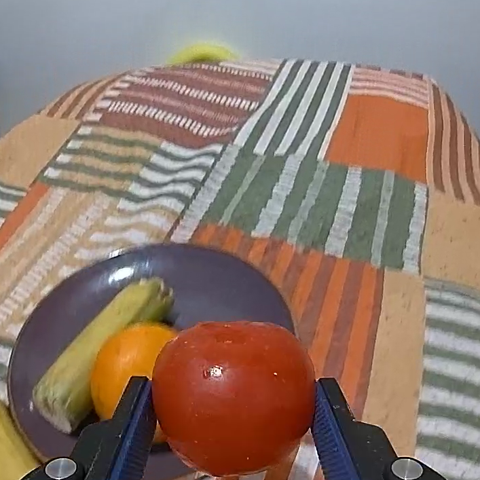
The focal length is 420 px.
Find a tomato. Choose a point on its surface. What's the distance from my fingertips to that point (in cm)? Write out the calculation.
Where the fingertips would meet: pixel (232, 403), depth ≈ 12.9 cm
Tomato: pixel (233, 396), depth ≈ 9.6 cm
Ahead = object depth − fingertip depth = 9.6 − 12.9 = -3.3 cm
Right of the fingertips ≈ 0.0 cm
Down from the fingertips ≈ -1.1 cm
Distance = √(ahead² + right² + down²) = √((-3.3)² + 0.0² + (-1.1)²) = 3.5 cm
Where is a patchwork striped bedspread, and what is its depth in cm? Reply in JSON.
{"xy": [378, 218], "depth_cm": 36.4}
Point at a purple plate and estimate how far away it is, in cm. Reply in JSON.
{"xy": [235, 280], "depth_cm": 29.7}
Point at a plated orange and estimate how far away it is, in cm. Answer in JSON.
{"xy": [123, 364], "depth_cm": 20.7}
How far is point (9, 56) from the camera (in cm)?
120.1
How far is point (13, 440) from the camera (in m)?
0.20
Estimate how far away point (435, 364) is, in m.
0.25
